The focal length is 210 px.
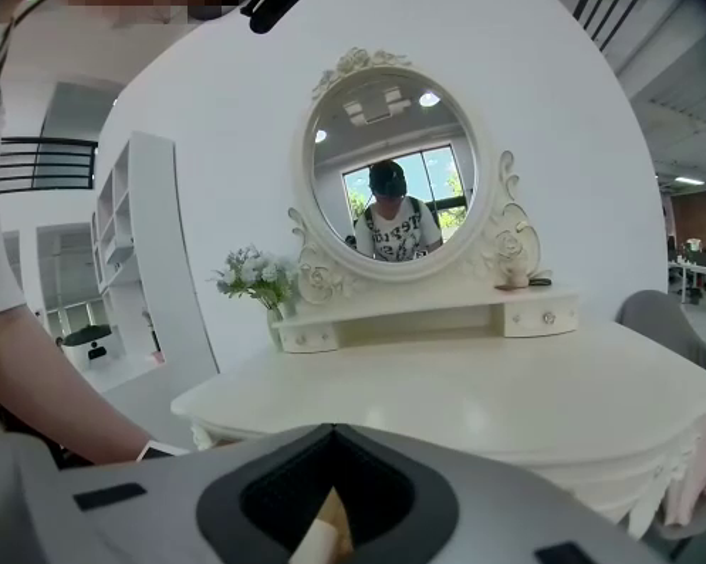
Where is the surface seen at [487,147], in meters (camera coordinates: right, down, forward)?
(0.326, -0.332, 0.449)

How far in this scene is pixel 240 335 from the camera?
797 mm

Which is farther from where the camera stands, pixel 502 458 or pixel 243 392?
pixel 243 392

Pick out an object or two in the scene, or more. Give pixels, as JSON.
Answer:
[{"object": "oval mirror", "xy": [389, 176]}]

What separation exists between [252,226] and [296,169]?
0.820 ft

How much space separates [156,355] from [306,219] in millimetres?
1048

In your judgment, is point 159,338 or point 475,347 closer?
point 475,347

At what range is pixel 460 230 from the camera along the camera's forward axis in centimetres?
50.4

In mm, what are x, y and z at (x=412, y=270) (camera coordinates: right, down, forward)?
(150, -30, 538)

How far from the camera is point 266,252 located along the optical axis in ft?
2.268

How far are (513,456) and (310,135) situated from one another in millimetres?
801

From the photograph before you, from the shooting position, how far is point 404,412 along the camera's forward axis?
243 millimetres

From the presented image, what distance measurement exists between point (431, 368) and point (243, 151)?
0.896 m

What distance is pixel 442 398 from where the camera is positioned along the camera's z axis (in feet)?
0.838

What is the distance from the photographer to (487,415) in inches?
7.91

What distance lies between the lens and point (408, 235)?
0.562m

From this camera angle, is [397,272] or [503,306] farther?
[397,272]

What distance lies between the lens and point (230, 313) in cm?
80.2
